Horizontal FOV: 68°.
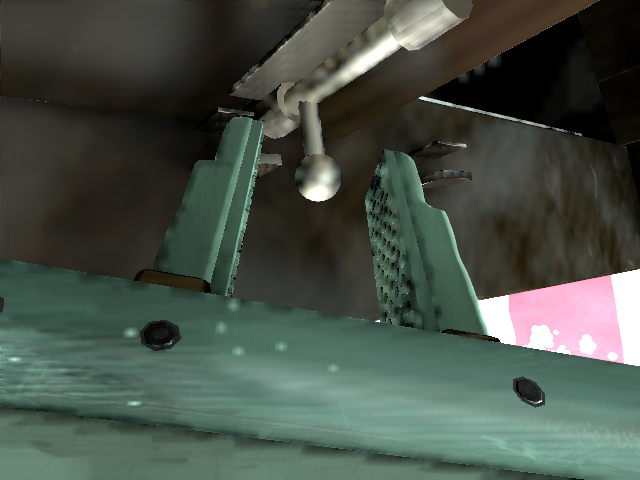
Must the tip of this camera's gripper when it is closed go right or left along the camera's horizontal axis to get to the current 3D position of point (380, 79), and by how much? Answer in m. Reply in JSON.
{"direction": "right", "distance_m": 0.021}

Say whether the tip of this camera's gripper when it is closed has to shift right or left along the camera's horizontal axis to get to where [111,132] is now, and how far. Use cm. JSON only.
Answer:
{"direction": "left", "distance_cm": 6.9}

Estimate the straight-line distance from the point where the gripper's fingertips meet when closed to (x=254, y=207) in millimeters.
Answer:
47

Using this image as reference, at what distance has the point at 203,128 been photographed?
0.177 meters

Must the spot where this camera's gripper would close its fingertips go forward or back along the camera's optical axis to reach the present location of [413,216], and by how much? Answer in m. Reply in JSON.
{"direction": "back", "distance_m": 0.032}

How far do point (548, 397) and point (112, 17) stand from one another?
116mm

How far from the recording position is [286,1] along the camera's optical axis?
0.112m

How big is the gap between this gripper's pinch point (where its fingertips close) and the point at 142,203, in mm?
62

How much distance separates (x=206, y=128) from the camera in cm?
17.7

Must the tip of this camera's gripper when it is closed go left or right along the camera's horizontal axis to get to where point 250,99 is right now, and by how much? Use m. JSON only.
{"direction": "left", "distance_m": 0.023}

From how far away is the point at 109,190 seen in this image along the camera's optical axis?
0.156m

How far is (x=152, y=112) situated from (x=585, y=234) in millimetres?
334

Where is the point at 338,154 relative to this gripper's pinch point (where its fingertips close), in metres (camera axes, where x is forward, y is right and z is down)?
(0.071, 0.009, -0.015)

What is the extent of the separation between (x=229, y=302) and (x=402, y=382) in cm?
2.6

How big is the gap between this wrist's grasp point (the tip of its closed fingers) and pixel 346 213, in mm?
70

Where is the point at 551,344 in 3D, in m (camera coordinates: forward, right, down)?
(1.566, 0.763, 0.344)

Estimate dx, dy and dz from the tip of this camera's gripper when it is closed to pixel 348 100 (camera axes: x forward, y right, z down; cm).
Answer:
(2.4, 1.1, -2.7)

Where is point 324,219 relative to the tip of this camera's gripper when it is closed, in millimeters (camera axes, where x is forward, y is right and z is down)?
(59, 3, 15)

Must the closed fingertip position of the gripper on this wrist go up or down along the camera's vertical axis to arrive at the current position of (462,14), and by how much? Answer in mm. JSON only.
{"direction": "up", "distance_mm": 24}

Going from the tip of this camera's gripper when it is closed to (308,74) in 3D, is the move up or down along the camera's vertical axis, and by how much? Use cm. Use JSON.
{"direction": "up", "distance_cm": 2.3}
